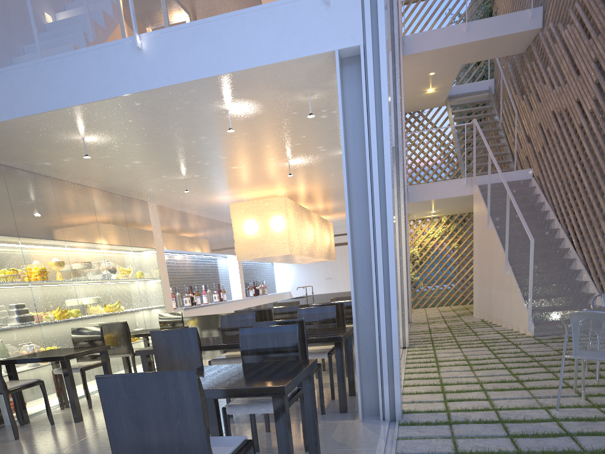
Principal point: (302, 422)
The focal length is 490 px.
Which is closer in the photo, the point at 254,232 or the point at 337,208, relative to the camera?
the point at 254,232

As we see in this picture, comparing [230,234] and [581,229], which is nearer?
[581,229]

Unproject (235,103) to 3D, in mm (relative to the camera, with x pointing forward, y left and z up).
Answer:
(1898, 262, 1244)

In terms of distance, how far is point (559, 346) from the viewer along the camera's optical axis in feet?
10.0

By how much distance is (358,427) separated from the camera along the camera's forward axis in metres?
1.80

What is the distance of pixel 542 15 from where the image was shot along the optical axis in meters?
4.43

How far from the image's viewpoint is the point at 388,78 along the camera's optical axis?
1.57 m

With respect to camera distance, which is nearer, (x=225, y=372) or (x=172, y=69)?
(x=225, y=372)

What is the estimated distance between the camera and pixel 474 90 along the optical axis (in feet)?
20.0

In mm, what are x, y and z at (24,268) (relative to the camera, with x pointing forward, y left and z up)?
(2498, 1428, 790)

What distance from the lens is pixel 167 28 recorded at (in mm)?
1623

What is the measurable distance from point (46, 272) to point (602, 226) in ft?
12.2

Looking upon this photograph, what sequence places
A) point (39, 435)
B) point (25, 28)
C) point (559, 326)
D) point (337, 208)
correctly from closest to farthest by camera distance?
point (39, 435) → point (25, 28) → point (559, 326) → point (337, 208)

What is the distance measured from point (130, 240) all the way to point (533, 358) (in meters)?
2.76

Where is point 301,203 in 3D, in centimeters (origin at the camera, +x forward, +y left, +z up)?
(443, 1, 200)

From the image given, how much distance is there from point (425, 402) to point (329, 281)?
554 centimetres

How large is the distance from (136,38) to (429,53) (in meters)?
4.29

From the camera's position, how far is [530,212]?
4.39m

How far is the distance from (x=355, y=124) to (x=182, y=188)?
2.05 meters

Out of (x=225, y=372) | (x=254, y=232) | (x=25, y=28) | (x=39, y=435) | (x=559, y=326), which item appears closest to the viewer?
(x=225, y=372)

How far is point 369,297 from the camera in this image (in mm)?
1800

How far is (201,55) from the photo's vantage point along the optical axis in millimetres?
1624

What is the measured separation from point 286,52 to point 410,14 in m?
6.29
